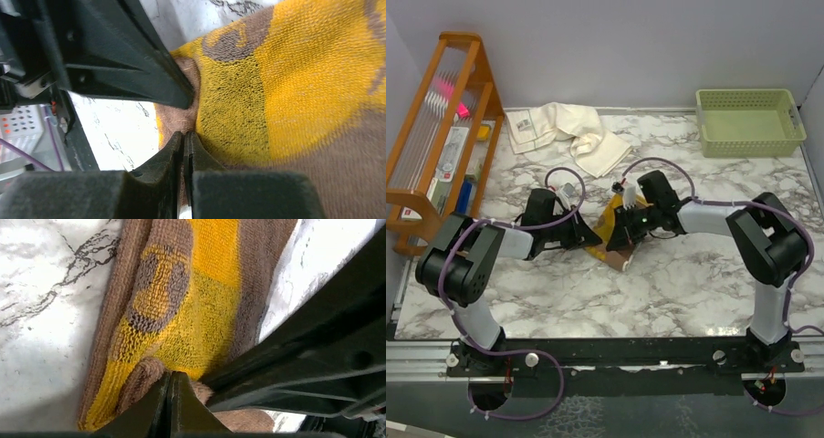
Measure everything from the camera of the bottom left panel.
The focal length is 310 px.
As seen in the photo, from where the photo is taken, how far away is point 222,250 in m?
0.16

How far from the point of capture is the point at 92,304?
122 millimetres

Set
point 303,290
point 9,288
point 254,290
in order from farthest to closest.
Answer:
point 303,290, point 254,290, point 9,288

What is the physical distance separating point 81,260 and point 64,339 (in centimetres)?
3.0

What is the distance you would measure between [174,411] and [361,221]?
1.726ft

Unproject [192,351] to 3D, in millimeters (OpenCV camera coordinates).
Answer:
(0, 11, 155)

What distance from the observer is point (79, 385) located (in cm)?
12.4

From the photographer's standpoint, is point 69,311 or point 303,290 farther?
point 303,290

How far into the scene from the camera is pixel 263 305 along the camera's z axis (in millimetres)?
205

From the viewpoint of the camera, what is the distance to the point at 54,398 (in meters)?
0.12

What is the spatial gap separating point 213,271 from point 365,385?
9.4 centimetres

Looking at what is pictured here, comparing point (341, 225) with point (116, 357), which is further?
point (341, 225)

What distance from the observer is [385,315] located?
123mm

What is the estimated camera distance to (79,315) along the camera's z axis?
11.8cm

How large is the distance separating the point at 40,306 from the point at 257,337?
142 mm

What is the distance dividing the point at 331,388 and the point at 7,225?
15.7cm

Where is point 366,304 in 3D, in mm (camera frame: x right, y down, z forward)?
(74, -10, 133)

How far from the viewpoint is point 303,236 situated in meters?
0.30

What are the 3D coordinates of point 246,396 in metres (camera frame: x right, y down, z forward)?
(0.027, 0.035, 0.156)

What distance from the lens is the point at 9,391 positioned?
0.10m

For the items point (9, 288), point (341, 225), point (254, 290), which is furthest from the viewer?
point (341, 225)

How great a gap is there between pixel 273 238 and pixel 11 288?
6.16 inches

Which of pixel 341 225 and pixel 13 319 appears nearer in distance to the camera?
pixel 13 319
